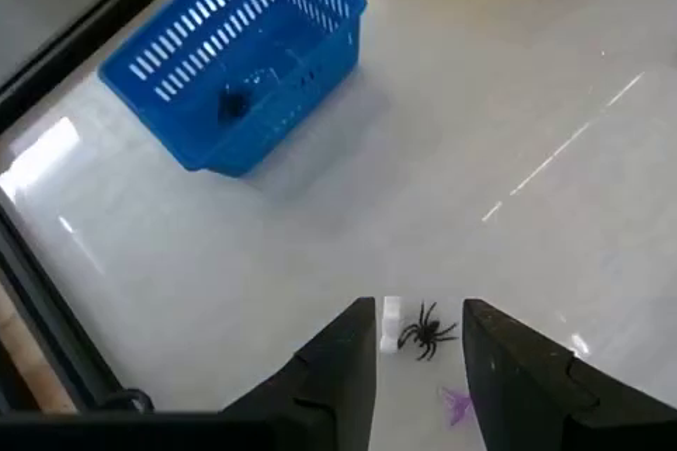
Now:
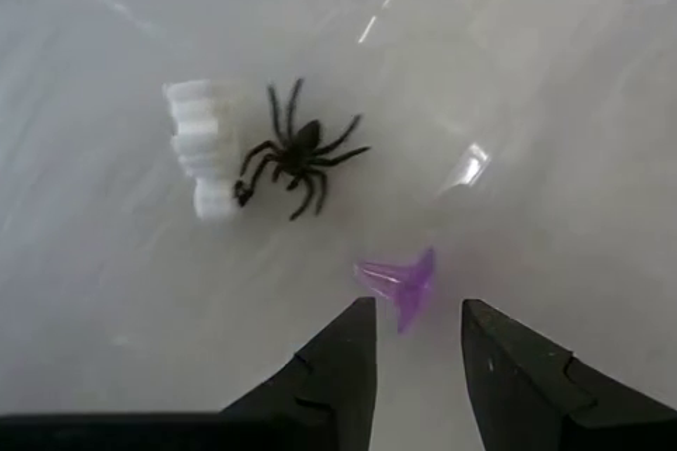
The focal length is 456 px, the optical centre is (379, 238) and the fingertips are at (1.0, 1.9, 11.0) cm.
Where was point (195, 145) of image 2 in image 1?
[389, 321]
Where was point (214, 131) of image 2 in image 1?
[396, 316]
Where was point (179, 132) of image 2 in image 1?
[384, 315]
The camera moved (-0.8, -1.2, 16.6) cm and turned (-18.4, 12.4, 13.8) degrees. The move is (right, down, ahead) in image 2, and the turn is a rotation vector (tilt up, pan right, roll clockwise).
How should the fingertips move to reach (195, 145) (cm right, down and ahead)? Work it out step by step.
Same point in image 1: (389, 321)
Lens distortion: small
With the camera's turn undone = (389, 321) rotated by (18.4, -12.4, -13.8) degrees = (292, 182)
Disparity in x = 292 − 195 = 97 px
Pixels from centre = 292 − 379 = -87 px
Depth = (focal length × move right − pixels from centre × move ahead) / disparity = (456 × (-0.8) − (-87) × 16.6) / 97 = (-364.8 − (-1444.2)) / 97 = 1079.4 / 97 = 11.1 cm
Right of the camera = (x − centre x) × depth / focal length = (195 − 379) × 11.1 / 456 = -4.5 cm
Down from the camera = (y − centre y) × depth / focal length = (145 − 238) × 11.1 / 456 = -2.3 cm
From the fingertips = (right, down, depth) − fingertips = (-4.5, -2.3, 11.1) − (1.0, 1.9, 11.0) = (-5.5, -4.2, 0.1) cm
Between the fingers? no
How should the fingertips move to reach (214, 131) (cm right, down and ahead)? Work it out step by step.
Same point in image 1: (396, 316)
Lens distortion: small
With the camera's turn undone = (396, 316) rotated by (18.4, -12.4, -13.8) degrees = (297, 175)
Disparity in x = 297 − 214 = 83 px
Pixels from centre = 297 − 379 = -82 px
Depth = (focal length × move right − pixels from centre × move ahead) / disparity = (456 × (-0.8) − (-82) × 16.6) / 83 = (-364.8 − (-1361.2)) / 83 = 996.4 / 83 = 12.0 cm
Right of the camera = (x − centre x) × depth / focal length = (214 − 379) × 12.0 / 456 = -4.3 cm
Down from the camera = (y − centre y) × depth / focal length = (131 − 238) × 12.0 / 456 = -2.8 cm
From the fingertips = (right, down, depth) − fingertips = (-4.3, -2.8, 12.0) − (1.0, 1.9, 11.0) = (-5.3, -4.7, 1.0) cm
Between the fingers? no
